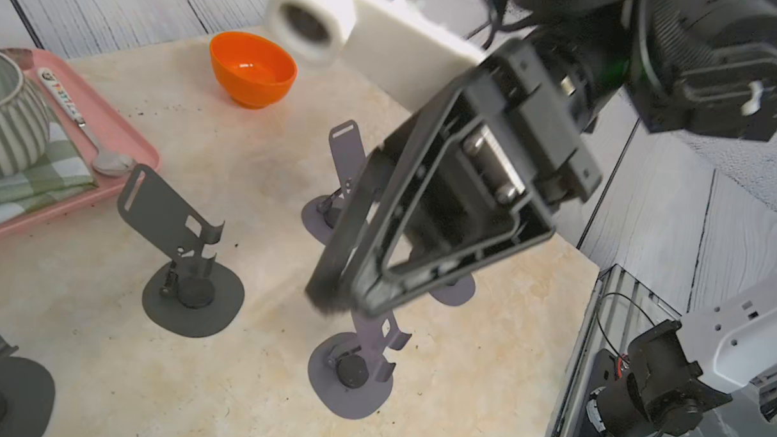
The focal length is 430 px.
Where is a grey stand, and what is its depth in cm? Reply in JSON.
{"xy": [193, 292], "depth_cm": 40.4}
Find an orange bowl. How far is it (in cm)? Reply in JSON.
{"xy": [270, 65], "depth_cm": 60.9}
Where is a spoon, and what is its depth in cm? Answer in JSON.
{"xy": [112, 164], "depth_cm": 44.0}
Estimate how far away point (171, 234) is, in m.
0.34
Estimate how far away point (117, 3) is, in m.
0.54
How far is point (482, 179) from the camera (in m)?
0.16
